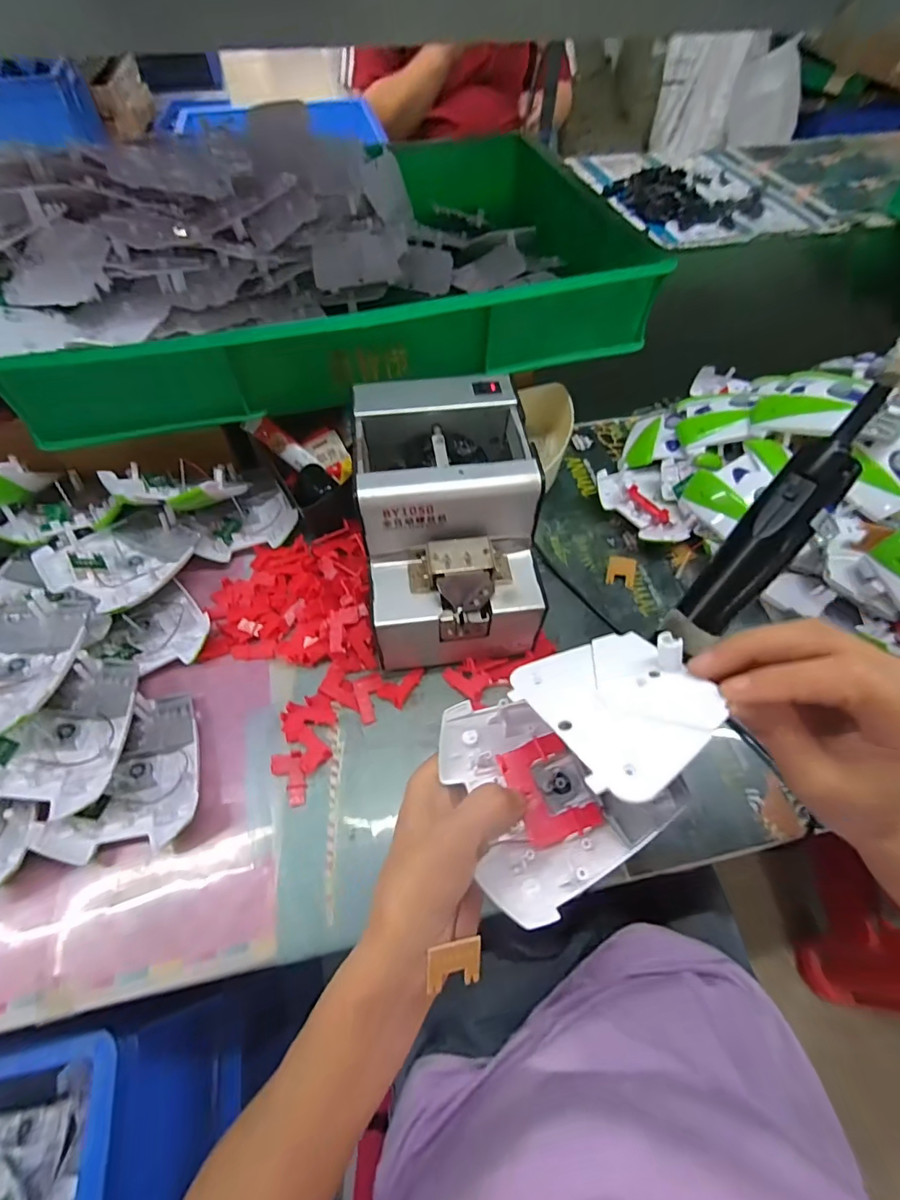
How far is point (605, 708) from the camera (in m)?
0.201
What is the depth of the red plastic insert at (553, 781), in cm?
24.7
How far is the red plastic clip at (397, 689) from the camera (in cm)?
39.8
